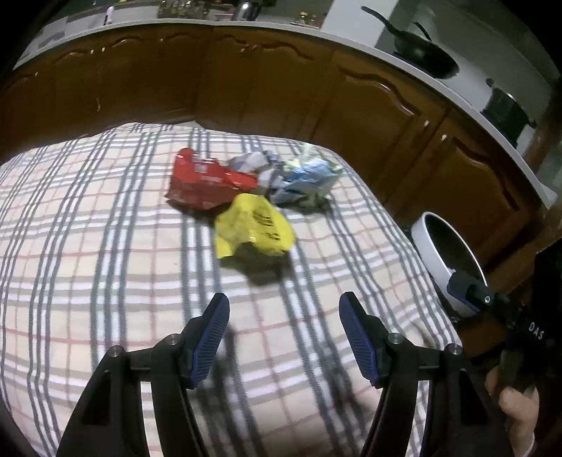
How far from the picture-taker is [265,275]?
0.180 m

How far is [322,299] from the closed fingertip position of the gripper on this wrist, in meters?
0.062

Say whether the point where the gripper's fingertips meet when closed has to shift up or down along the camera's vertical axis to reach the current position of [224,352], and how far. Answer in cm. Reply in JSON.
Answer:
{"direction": "down", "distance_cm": 4.0}

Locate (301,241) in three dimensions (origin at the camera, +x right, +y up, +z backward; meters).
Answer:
(0.018, -0.001, -0.216)

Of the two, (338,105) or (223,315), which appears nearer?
(223,315)

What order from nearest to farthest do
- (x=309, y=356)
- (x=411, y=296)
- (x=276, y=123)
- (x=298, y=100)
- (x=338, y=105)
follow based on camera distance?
1. (x=309, y=356)
2. (x=411, y=296)
3. (x=338, y=105)
4. (x=298, y=100)
5. (x=276, y=123)

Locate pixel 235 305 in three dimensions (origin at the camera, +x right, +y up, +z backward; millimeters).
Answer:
(-36, -48, -155)

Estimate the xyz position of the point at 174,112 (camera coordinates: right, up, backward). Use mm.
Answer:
(-708, 837, -1115)

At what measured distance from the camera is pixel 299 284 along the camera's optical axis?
7.21 inches

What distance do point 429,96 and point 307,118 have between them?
48.5 centimetres

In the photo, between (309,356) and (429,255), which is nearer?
(309,356)

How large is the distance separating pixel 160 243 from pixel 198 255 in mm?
37

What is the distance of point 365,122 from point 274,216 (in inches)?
26.74

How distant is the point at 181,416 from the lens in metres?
0.041

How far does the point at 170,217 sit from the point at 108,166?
0.131 m

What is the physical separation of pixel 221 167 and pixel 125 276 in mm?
118

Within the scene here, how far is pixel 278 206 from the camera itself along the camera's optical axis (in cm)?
23.9

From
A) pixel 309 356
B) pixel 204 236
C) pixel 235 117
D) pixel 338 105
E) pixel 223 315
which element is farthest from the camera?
pixel 235 117

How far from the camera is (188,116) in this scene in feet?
4.008

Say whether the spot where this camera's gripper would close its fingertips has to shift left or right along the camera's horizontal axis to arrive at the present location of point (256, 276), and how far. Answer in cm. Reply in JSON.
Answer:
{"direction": "left", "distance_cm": 2.1}

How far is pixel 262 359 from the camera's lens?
13.4 cm

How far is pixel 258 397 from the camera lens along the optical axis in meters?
0.115

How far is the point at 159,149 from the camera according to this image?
240 millimetres

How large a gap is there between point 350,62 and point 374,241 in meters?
0.704

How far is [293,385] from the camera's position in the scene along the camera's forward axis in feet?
0.416

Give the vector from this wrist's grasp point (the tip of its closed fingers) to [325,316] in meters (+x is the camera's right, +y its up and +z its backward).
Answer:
(0.035, -0.027, -0.040)

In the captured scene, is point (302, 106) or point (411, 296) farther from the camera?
point (302, 106)
